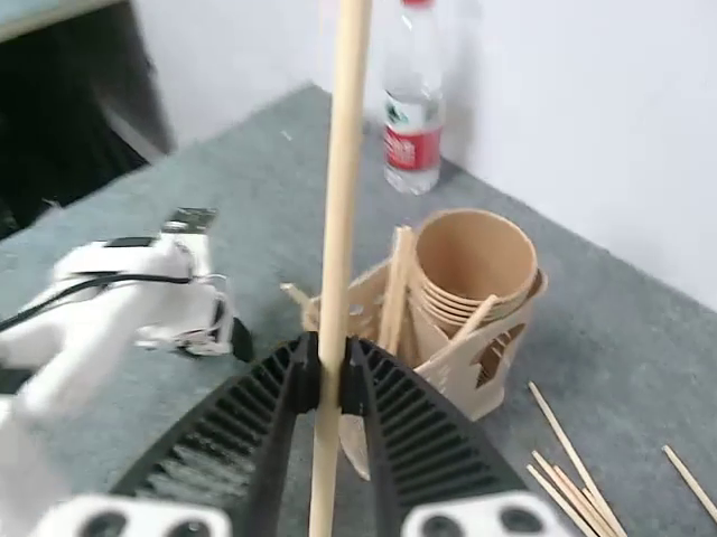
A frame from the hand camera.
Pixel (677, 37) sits 37.9 centimetres from the camera.
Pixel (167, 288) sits 35.2 centimetres from the camera.
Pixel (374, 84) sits 65.5 centimetres from the camera.
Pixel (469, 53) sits 52.3 centimetres from the camera.
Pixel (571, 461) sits 39.4 centimetres from the camera.
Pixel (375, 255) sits 55.2 centimetres from the camera.
